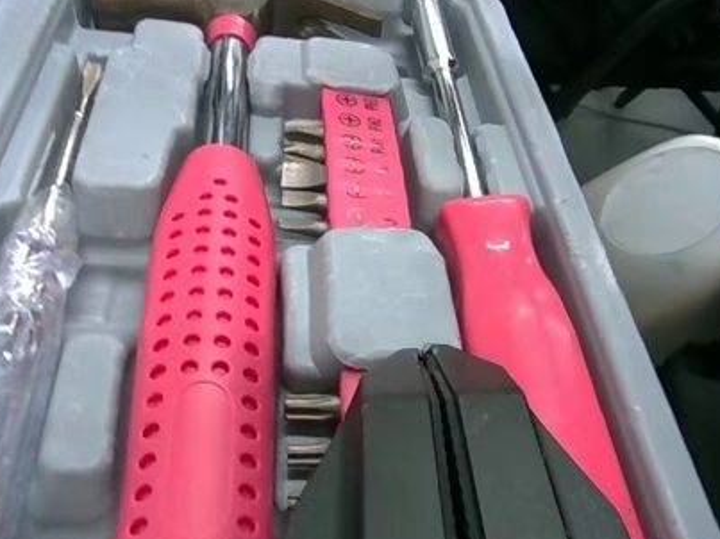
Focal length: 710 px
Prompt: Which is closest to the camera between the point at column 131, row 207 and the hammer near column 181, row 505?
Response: The hammer near column 181, row 505 is closer to the camera.

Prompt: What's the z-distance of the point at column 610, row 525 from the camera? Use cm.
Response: Looks like 6.2 cm.

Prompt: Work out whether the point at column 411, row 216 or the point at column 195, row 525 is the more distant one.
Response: The point at column 411, row 216 is the farther one.

